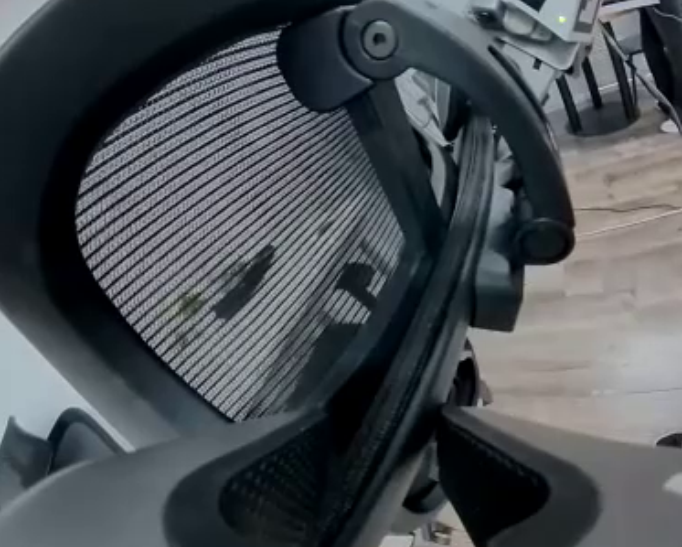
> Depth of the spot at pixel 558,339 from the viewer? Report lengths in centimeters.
~90.9 centimeters.
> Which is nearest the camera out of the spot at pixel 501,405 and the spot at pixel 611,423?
The spot at pixel 611,423.
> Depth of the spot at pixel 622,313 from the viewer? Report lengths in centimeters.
~71.4 centimeters.
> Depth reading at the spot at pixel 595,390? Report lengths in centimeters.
~67.3 centimeters.
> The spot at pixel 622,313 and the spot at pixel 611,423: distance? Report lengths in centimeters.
~42.6 centimeters.
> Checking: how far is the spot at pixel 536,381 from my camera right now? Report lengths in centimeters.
~89.2 centimeters.
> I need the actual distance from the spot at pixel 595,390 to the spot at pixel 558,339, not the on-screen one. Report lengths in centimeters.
~27.6 centimeters.
